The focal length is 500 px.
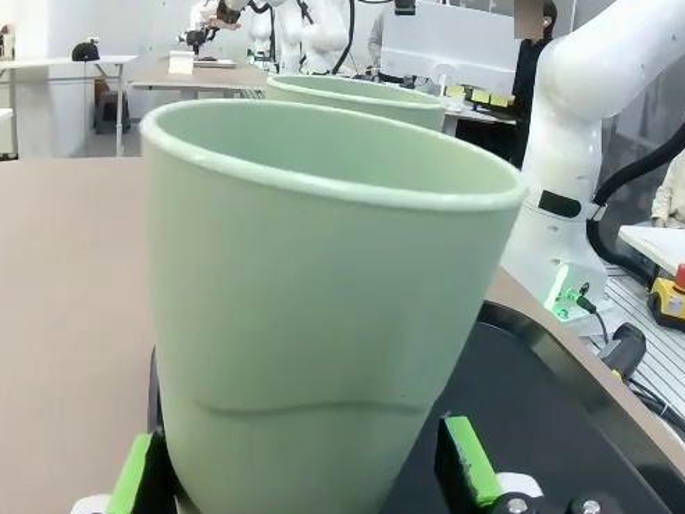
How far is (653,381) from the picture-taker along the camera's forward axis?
0.57 meters

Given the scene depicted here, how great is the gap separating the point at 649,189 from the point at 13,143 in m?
4.59

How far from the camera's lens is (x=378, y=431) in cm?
9.0

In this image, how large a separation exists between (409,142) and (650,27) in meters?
0.56

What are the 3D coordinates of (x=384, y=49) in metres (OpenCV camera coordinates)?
(0.197, -0.936, 2.142)

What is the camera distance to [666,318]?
71.8cm

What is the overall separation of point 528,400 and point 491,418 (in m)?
0.04

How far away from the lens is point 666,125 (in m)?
2.75

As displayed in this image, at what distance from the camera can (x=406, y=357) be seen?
82 mm

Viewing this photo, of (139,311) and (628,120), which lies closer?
(139,311)

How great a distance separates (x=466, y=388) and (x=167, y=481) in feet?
0.68

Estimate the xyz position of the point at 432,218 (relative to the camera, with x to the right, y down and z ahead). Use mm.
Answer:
(12, -5, 69)

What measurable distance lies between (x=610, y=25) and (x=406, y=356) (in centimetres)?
60.0

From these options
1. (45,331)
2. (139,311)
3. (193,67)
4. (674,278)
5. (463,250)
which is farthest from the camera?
(193,67)

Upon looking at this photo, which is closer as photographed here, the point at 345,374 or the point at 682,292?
the point at 345,374

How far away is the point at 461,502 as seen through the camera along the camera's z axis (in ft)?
0.36

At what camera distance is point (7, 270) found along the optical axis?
1.090 feet

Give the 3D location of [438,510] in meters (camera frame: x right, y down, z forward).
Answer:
(0.044, 0.113, 0.204)

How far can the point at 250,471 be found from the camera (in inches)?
3.59

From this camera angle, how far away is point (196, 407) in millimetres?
89

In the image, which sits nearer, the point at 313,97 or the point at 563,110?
the point at 313,97

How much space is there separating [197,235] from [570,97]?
0.60 metres

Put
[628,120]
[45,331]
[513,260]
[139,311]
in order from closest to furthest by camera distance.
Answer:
[45,331] → [139,311] → [513,260] → [628,120]
